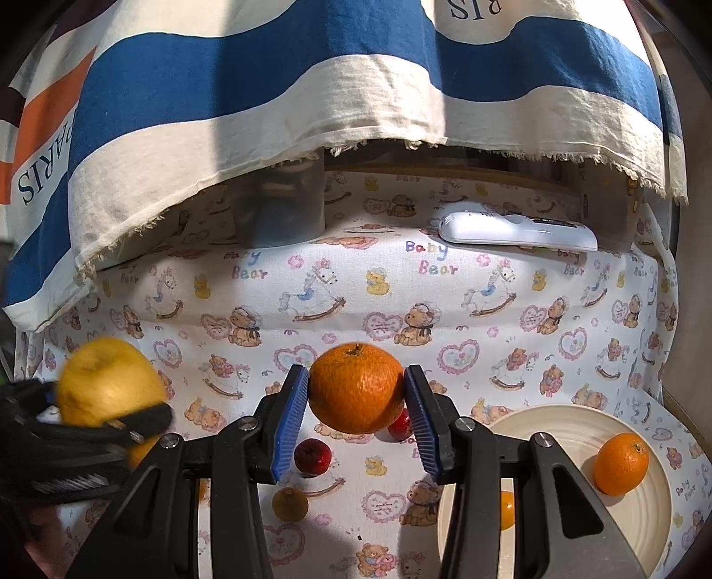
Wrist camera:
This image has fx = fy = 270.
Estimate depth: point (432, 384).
Around 22 cm.

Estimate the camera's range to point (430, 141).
Around 13 cm.

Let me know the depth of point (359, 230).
Around 23 cm.

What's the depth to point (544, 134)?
Around 13 cm.

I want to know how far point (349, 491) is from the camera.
Around 15 cm.

